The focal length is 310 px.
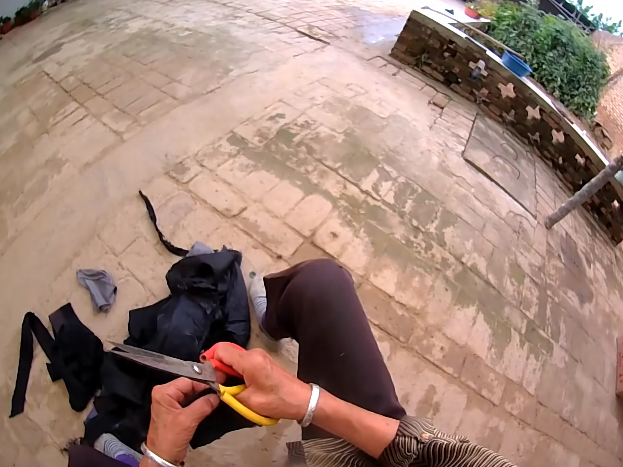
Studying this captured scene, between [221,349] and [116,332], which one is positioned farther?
[116,332]

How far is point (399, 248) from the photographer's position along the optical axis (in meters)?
1.168

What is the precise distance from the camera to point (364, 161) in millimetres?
1377

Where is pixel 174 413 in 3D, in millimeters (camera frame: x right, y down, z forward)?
(-157, 194, 275)

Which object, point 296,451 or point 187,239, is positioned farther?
point 187,239

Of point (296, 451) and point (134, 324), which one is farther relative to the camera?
point (134, 324)

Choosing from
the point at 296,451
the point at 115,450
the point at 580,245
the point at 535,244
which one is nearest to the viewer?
the point at 296,451

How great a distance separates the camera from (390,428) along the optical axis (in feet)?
1.026

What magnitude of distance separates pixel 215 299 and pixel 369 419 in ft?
1.875

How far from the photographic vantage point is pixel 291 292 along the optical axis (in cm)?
49.0

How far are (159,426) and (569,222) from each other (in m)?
2.537

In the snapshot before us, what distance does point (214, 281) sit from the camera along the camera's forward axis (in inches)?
32.25

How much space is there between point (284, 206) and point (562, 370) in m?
1.549

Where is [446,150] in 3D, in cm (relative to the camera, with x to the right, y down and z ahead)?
(77.2, -49.9, 163.2)

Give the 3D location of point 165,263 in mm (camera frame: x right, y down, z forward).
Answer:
(-464, 85, 894)

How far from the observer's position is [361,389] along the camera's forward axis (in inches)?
16.23

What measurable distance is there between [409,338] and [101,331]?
99.9 cm

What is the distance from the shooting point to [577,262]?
149.6 centimetres

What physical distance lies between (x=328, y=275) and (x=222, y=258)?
18.94 inches

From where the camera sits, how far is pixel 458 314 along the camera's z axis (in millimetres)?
1061

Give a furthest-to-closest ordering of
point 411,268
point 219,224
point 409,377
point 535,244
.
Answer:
point 535,244 → point 411,268 → point 219,224 → point 409,377

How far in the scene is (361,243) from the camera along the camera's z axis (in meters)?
1.126

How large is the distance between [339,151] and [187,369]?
1256 mm
